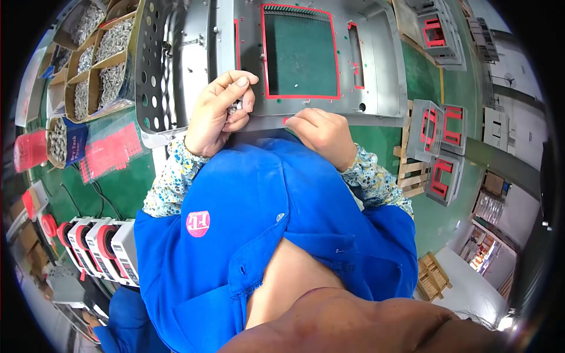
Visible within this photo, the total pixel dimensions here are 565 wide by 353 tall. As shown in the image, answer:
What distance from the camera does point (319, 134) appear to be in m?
0.226

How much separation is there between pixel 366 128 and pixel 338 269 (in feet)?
5.417

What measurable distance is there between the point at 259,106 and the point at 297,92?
166 millimetres

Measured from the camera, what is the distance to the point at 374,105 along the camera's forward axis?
44.8cm

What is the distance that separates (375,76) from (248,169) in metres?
0.496

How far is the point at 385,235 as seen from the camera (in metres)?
0.217

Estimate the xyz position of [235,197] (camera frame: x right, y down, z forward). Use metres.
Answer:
(-0.046, 0.015, 0.190)

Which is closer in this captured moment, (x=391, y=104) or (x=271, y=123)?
(x=271, y=123)

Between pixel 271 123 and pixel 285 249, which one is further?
pixel 271 123

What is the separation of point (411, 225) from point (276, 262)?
24.0cm

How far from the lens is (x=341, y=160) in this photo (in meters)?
0.257

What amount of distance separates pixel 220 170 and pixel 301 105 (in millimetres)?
292

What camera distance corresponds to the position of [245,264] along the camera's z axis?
136 millimetres

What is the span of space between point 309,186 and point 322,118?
0.097m

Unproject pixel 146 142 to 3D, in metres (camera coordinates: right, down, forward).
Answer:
(-0.226, -0.071, 0.243)

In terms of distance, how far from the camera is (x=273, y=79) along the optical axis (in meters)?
0.447

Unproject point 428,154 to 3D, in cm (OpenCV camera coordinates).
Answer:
(159.2, -30.5, 141.1)

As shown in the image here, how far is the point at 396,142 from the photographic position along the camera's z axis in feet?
5.068

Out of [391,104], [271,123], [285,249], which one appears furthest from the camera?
[391,104]

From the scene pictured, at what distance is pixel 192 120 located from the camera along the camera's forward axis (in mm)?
188

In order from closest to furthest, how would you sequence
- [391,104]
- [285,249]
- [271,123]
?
[285,249] < [271,123] < [391,104]

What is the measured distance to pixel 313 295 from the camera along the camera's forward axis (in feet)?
0.258
